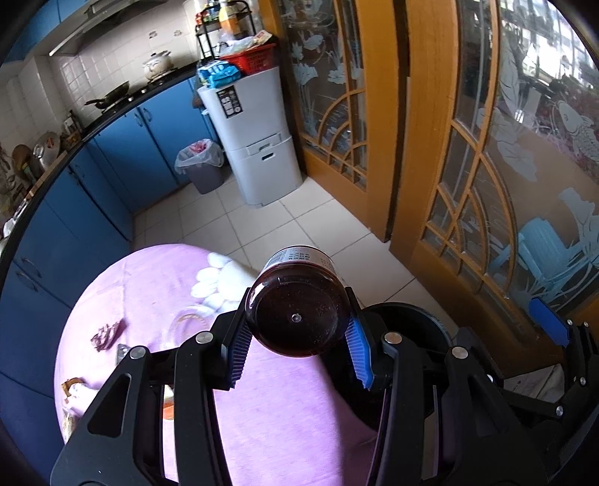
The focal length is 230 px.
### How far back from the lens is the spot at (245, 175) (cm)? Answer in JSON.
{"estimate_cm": 112.9}

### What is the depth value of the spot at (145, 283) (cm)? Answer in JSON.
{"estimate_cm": 29.9}

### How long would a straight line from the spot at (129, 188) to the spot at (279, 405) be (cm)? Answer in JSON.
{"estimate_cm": 175.1}

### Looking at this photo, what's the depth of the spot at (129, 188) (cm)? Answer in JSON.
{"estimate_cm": 131.5}

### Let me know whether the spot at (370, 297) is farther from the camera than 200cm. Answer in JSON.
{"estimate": false}

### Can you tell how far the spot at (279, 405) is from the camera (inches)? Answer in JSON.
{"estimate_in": 7.1}

